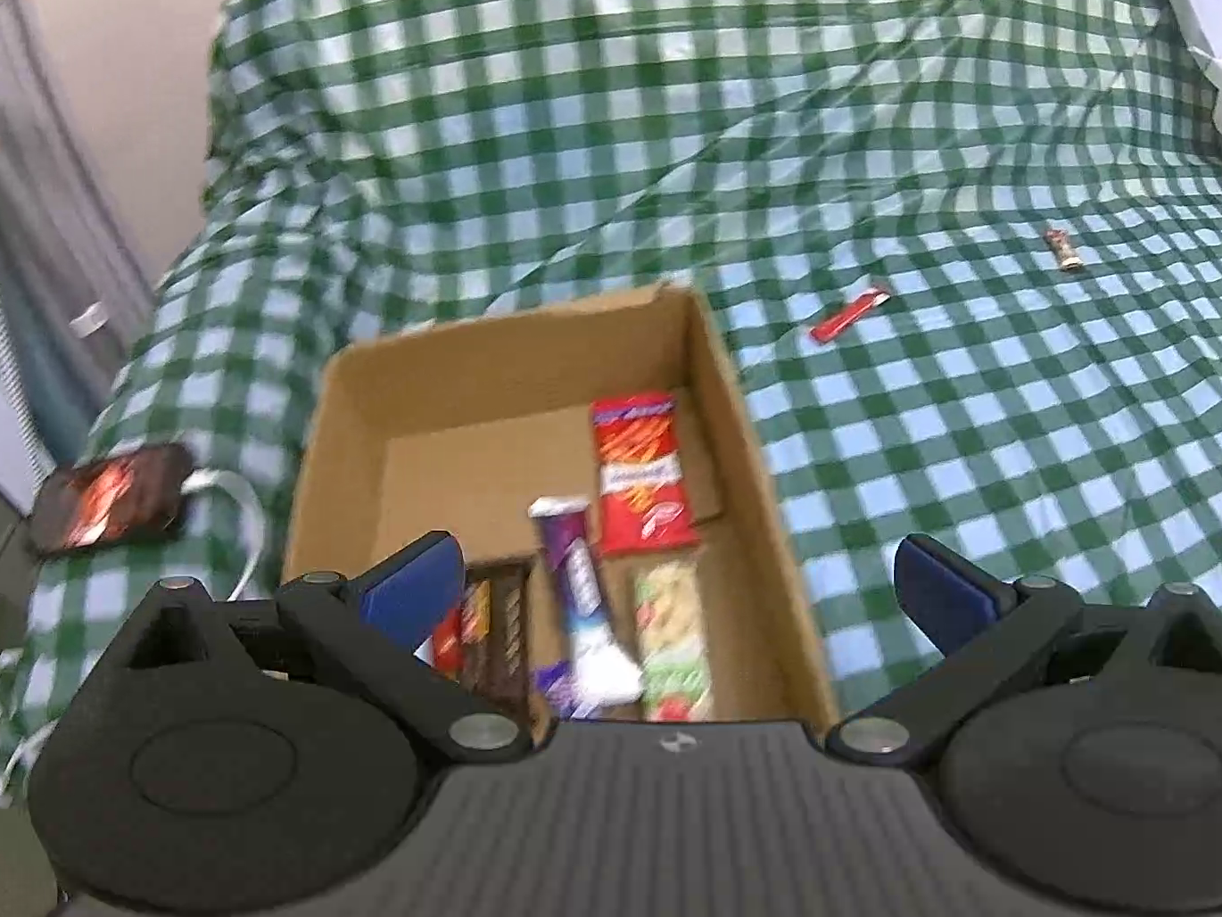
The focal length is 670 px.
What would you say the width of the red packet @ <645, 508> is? About 58 mm across.
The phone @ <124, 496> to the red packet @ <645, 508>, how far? Close to 369 mm.
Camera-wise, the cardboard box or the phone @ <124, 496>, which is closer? The phone.
